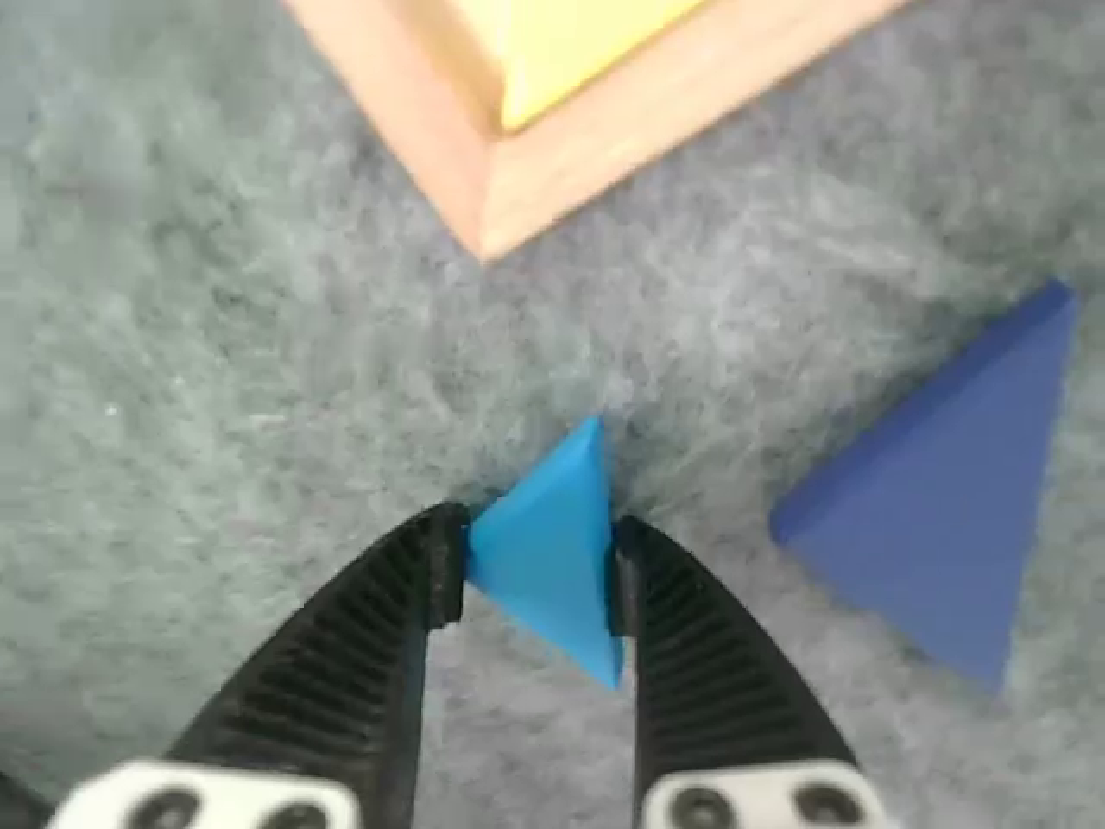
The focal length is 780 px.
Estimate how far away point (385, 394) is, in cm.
11.8
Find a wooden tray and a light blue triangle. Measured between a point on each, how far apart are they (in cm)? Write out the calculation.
Wooden tray: at (570, 156), depth: about 9.1 cm
Light blue triangle: at (556, 560), depth: about 11.6 cm
Difference across the image: about 5.2 cm
Depth difference = 11.6 - 9.1 = 2.5 cm
Straight-line distance = sqrt(difference across the image^2 + depth difference^2) = sqrt(5.2^2 + 2.5^2) = 5.8 cm
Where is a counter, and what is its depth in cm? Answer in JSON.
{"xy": [175, 346], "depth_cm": 11.6}
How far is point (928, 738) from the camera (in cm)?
14.6
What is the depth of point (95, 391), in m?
0.12
